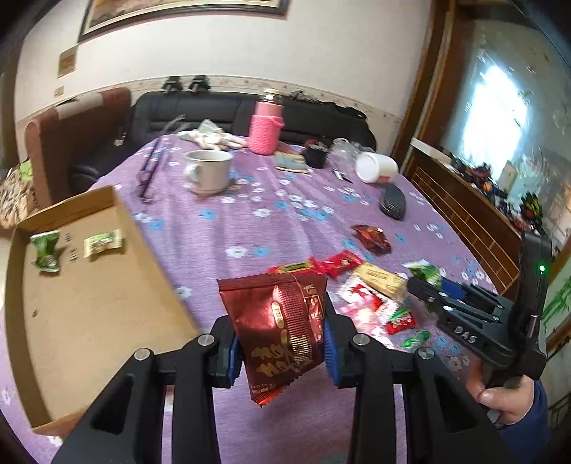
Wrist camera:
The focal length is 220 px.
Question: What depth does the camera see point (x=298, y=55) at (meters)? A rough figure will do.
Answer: 1.23 meters

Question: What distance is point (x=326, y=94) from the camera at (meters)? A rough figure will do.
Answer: 1.45 meters

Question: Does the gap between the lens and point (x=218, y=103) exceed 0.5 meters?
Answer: Yes

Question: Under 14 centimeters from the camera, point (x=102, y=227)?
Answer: No

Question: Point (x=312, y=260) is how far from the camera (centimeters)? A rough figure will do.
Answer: 28 centimeters

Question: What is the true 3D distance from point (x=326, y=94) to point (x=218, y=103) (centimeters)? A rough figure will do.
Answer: 85 centimeters

